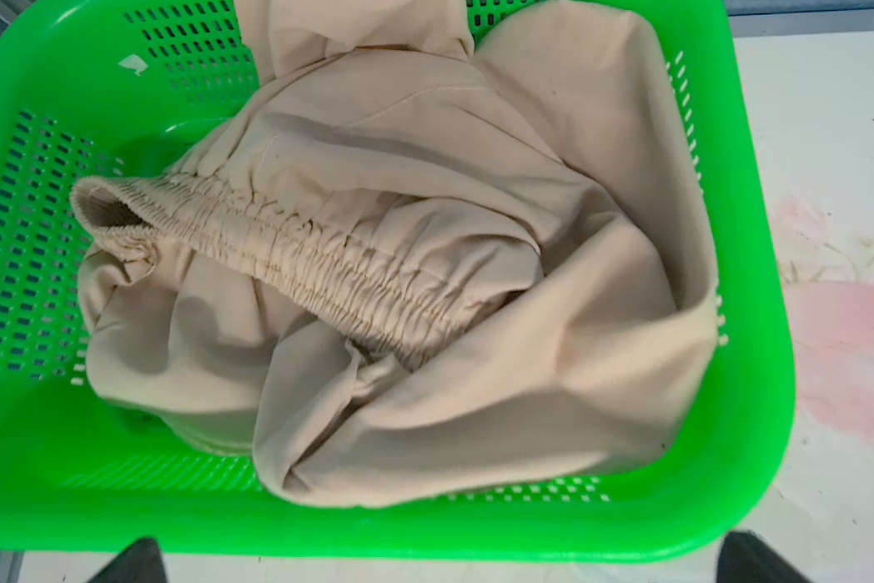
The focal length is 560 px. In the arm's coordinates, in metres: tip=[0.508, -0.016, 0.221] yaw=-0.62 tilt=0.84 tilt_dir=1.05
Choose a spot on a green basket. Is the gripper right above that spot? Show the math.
Green basket: at (6, 470)
Where the gripper would land: (472, 506)
Offset right in the picture ≈ -0.216 m
Offset up in the picture ≈ 0.014 m
Picture right, in the arm's axes = (cos(yaw), sin(yaw)) = (cos(-0.62), sin(-0.62)) = (0.814, -0.581)
Picture up, in the arm's axes = (-sin(yaw), cos(yaw)) = (0.581, 0.814)
Move = offset right × picture right + offset up × picture up = -0.216 × (0.814, -0.581) + 0.014 × (0.581, 0.814) = (-0.168, 0.137) m
New position = tip + move = (0.508, -0.016) + (-0.168, 0.137) = (0.340, 0.121) m
Length of the move = √((-0.168)² + 0.137²) = 0.217 m
Lined up (within 0.02 m)? 0.217 ≥ 0.02, so no
